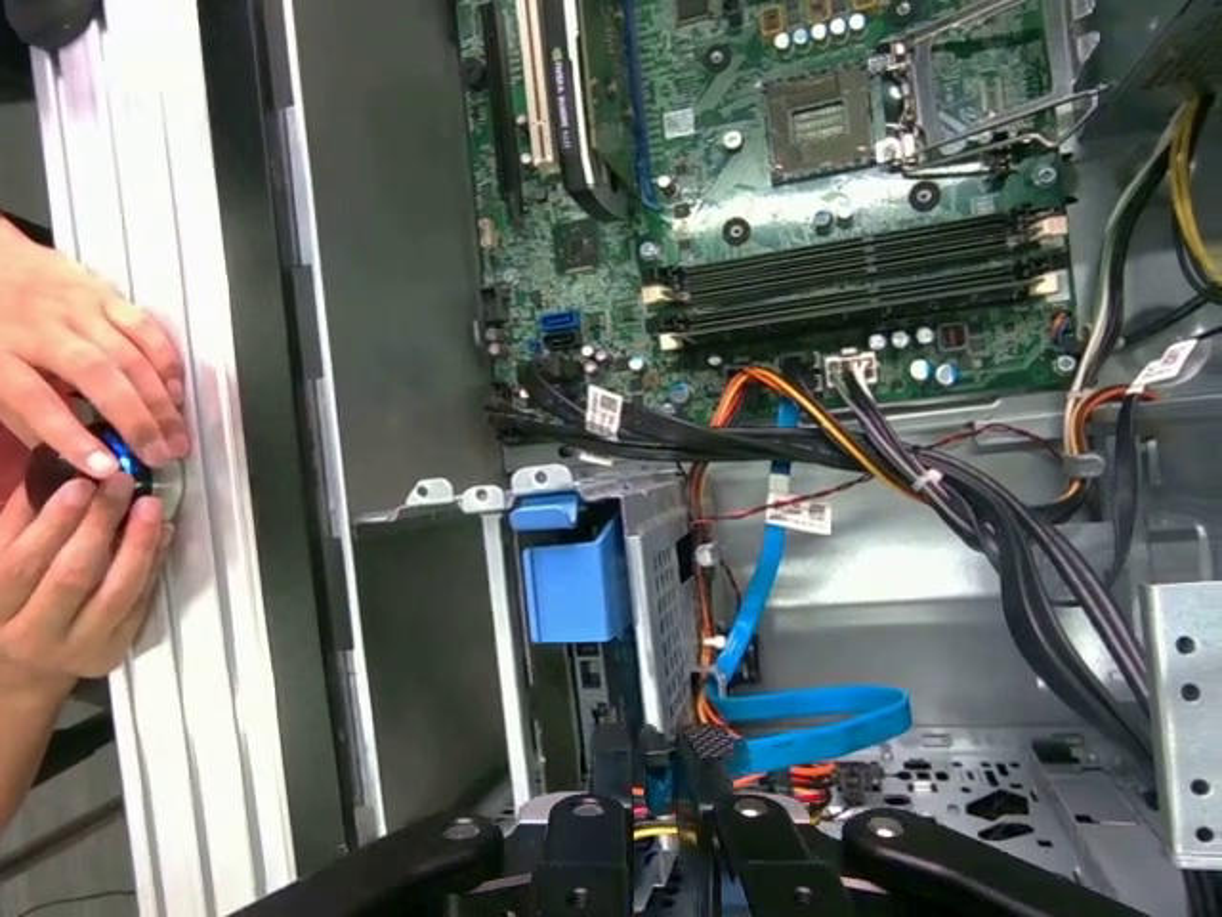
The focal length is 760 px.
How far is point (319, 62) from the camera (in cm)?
22.5
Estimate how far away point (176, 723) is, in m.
0.453
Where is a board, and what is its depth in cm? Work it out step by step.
Location: (566, 272)
Opposite edges: (478, 210), (1062, 210)
Apparent size = 1062 - 478 = 584 px
Actual size: about 24.5 cm
Depth = focal length * actual size / apparent size = 760 * 24.5 / 584 = 31.9 cm
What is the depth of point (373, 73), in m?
0.266
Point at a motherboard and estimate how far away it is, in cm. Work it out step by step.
Location: (812, 186)
Opposite edges: (478, 210), (1064, 210)
Apparent size = 1064 - 478 = 586 px
Actual size: about 24.6 cm
Depth = focal length * actual size / apparent size = 760 * 24.6 / 586 = 31.9 cm
